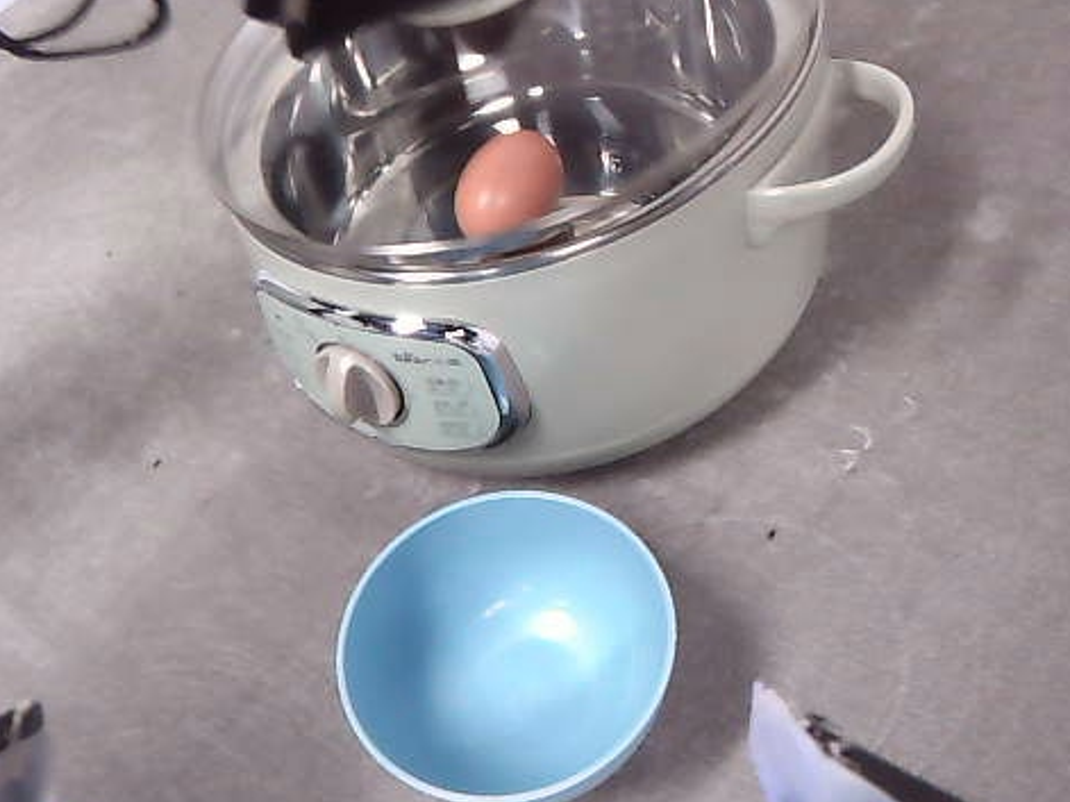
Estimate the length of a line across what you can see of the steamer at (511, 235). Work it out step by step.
True span: about 22.8 cm
Edge pixels: (241, 235), (825, 235)
Span in the image = 825 - 241 = 584 px
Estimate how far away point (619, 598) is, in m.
0.376
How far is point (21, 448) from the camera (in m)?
0.561
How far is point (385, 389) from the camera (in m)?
0.391
